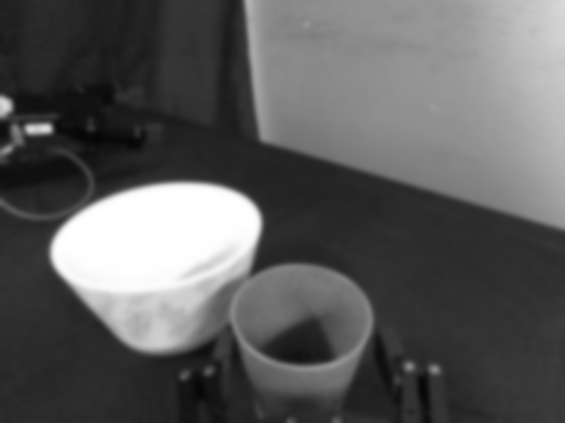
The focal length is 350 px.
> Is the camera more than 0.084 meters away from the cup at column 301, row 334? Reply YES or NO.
YES
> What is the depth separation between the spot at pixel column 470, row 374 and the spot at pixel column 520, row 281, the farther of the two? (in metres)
It's 0.075 meters farther away.
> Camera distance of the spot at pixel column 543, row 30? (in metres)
About 0.540 meters from the camera.
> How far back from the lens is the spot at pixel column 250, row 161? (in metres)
Estimated at 0.545 meters.
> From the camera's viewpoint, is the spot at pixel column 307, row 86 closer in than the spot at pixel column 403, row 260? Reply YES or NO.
NO
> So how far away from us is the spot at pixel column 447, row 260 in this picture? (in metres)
Around 0.327 meters.
